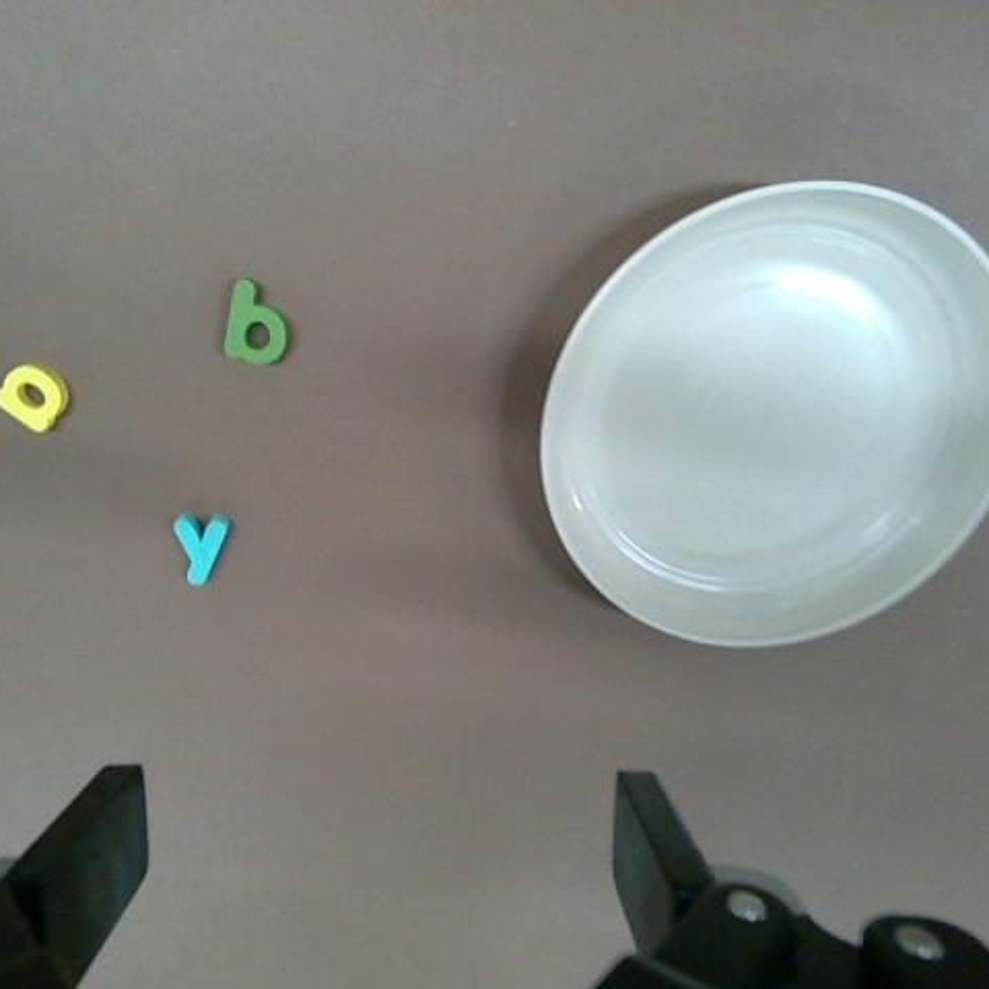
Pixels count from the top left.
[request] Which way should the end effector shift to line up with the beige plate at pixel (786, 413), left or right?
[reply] right
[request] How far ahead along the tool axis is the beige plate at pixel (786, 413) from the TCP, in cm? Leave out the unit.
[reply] 18.8
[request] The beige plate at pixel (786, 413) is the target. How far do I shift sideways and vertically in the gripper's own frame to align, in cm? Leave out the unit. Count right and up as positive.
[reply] (16.2, 7.5)
